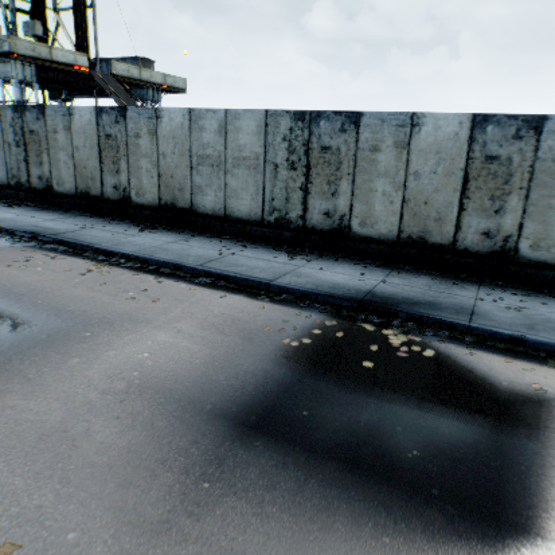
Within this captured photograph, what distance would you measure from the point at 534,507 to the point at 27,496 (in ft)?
13.6

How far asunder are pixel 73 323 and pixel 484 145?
27.5 ft

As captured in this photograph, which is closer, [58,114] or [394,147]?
[394,147]

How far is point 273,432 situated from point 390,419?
129 centimetres

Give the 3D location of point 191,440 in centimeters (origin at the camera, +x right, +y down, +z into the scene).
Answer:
(-83, 157, 423)

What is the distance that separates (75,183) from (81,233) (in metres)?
3.80

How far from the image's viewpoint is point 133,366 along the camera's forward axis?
554 centimetres

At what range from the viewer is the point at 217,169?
39.2ft

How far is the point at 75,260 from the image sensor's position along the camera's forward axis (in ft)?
33.0

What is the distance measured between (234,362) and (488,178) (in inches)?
262

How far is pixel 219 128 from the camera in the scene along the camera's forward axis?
1158 cm

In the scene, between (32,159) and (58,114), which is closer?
(58,114)

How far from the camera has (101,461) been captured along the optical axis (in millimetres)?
3912

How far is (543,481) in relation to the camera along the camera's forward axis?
3.84 metres

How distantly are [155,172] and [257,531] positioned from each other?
37.9 ft

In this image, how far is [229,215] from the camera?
12.1 metres

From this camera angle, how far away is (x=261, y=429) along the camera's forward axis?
442cm

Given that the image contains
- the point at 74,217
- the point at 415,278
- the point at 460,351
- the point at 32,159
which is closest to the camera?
the point at 460,351

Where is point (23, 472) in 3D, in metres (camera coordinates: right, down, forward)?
(-2.16, 1.66, 3.76)

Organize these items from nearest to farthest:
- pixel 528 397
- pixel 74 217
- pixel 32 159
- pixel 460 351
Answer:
pixel 528 397 → pixel 460 351 → pixel 74 217 → pixel 32 159

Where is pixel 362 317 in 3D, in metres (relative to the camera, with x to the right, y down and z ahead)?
(1.48, 0.69, 7.42)

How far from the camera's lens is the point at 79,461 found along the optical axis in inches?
154

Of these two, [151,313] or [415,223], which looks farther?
[415,223]
